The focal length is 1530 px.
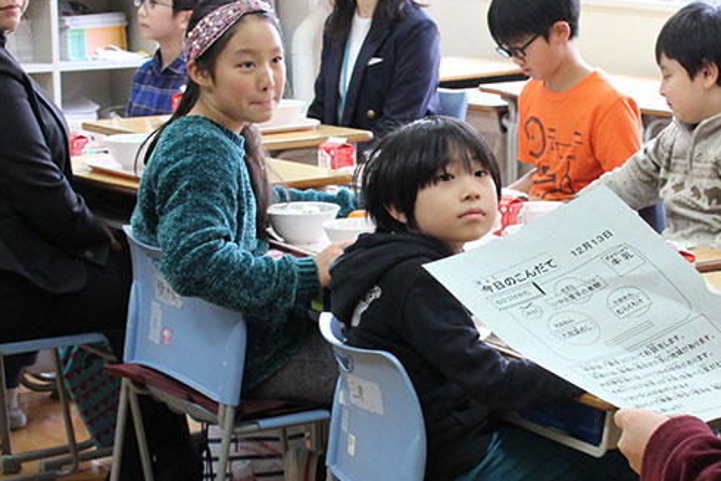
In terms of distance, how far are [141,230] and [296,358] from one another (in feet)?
1.27

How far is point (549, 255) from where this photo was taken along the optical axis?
1609 mm

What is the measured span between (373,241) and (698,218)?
0.91 meters

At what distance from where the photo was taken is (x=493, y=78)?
608cm

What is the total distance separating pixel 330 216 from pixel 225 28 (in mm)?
432

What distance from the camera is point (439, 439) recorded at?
2.36 meters

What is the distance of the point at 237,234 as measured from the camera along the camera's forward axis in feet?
9.56

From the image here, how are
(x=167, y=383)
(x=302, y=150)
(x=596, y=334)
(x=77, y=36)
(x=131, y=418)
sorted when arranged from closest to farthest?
(x=596, y=334)
(x=167, y=383)
(x=131, y=418)
(x=302, y=150)
(x=77, y=36)

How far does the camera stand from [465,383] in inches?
90.8

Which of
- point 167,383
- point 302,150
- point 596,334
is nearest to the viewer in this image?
point 596,334

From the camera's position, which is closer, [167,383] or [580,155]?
[167,383]

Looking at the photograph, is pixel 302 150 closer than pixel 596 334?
No

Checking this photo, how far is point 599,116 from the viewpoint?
3.59 metres

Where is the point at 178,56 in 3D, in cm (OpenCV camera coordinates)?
(-54, -55, 463)

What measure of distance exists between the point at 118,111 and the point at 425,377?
4764 millimetres

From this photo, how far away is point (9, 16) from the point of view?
347cm

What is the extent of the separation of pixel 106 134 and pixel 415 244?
6.86 feet

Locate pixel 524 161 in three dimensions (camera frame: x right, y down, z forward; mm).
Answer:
(407, -197, 3785)

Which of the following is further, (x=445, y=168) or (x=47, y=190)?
(x=47, y=190)

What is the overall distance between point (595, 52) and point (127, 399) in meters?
3.54

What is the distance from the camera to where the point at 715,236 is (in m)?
3.05

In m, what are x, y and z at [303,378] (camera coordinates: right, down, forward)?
(-0.11, 0.26, 2.92)

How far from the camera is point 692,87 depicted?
10.1 ft
